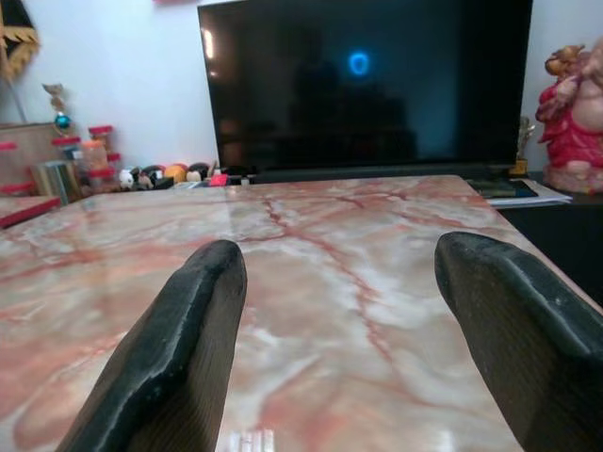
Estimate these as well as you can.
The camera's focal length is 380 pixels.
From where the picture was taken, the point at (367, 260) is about 17.6 in away.
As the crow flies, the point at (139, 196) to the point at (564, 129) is 48.6 in.
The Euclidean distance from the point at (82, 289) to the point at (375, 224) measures 15.3 in.
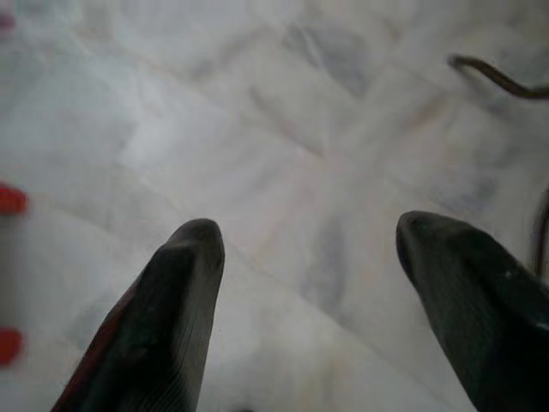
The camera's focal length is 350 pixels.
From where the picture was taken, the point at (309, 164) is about 31.1 in away.
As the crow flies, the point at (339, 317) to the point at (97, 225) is 20.7 in.
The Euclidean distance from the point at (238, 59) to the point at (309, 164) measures 12.6 in.
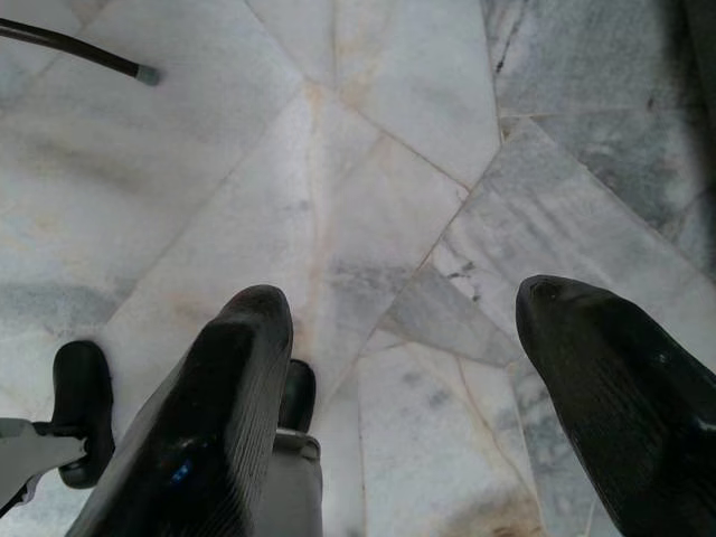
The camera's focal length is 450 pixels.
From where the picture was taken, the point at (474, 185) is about 27.9 in away.
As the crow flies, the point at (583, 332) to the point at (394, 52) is 29.3 in.
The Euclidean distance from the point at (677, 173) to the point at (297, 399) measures 27.8 in.
